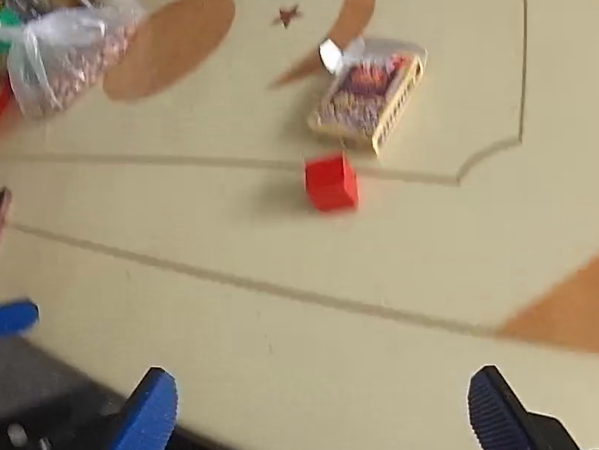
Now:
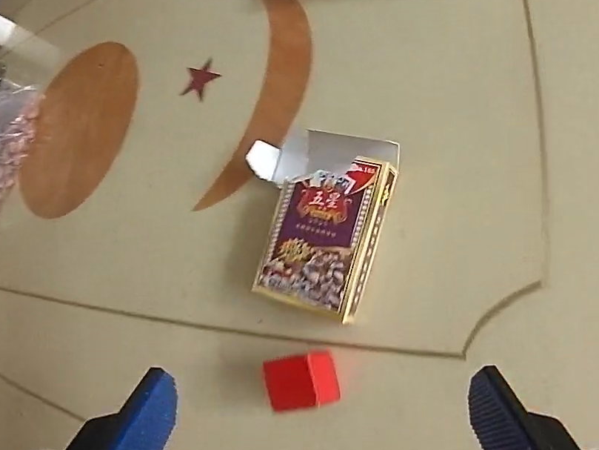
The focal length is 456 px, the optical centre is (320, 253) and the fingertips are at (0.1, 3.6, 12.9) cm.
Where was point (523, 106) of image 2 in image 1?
[513, 46]
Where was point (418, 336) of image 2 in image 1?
[425, 164]
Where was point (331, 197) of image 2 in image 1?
[376, 73]
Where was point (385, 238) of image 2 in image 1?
[408, 108]
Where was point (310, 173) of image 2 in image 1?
[363, 59]
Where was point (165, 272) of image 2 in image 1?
[230, 129]
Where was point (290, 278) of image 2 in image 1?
[338, 116]
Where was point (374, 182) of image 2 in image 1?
[406, 67]
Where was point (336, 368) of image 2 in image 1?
[358, 186]
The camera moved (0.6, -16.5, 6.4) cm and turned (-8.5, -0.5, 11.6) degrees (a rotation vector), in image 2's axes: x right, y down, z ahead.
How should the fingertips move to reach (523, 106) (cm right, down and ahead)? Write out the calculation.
Match in image 1: (513, 46)
Lens distortion: too large to triangulate
Estimated depth ~ 23.1 cm
Right of the camera ~ 11.5 cm
Down from the camera ~ -8.4 cm
Offset = (right, down, depth) - fingertips = (11.5, -8.4, 23.1) - (0.1, 3.6, 12.9) = (11.4, -12.0, 10.2) cm
Would closing now pinch that exact spot? no
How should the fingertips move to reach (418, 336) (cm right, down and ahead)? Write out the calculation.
Match in image 1: (425, 164)
Lens distortion: small
Without the rotation = (425, 164) rotated by (8.5, 0.5, -11.6) degrees = (406, 70)
Disparity in y = 70 - 336 = -266 px
Pixels from centre = 70 - 253 = -183 px
Depth = (focal length * move down - pixels from centre * move ahead) / disparity = (456 * (-16.5) - (-183) * 6.4) / (-266) = (-7524 - (-1171.2)) / (-266) = -6352.8 / (-266) = 23.9 cm
Right of the camera ~ 5.3 cm
Down from the camera ~ 4.4 cm
Offset = (right, down, depth) - fingertips = (5.3, 4.4, 23.9) - (0.1, 3.6, 12.9) = (5.2, 0.8, 11.0) cm
Would closing now pinch that exact spot? no
